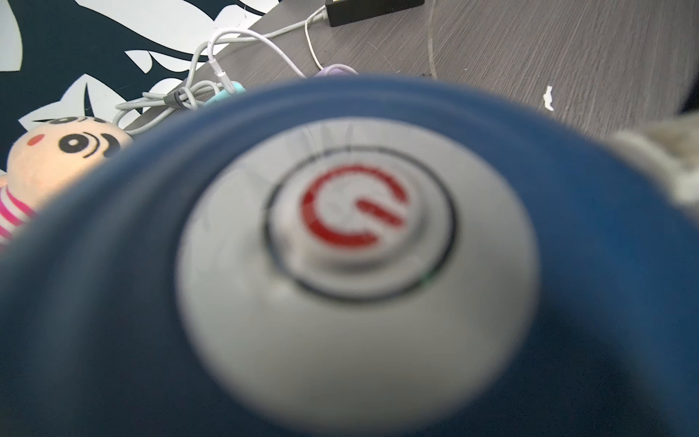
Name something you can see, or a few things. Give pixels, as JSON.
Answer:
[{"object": "red power sign", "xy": [355, 212]}]

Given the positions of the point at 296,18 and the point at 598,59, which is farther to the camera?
the point at 296,18

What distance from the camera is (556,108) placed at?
0.231m

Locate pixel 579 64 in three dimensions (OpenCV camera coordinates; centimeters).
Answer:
(23.2, -14.2, 25.3)

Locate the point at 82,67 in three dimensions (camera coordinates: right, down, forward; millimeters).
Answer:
(-424, -206, 376)

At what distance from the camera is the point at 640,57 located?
240 mm

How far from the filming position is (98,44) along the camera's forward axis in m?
0.382

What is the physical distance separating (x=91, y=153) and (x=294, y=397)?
0.310m

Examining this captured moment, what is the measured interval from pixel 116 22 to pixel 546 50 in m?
0.620

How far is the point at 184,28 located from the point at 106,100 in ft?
0.596

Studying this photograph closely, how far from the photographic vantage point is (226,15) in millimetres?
503

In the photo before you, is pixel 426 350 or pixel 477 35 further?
pixel 477 35

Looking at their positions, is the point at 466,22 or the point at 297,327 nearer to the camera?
the point at 297,327

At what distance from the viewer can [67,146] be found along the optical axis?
0.767 ft

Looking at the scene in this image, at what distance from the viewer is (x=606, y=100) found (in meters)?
0.224

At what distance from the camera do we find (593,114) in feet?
0.720

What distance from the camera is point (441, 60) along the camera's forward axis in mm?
307

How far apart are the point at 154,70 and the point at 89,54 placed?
0.264ft
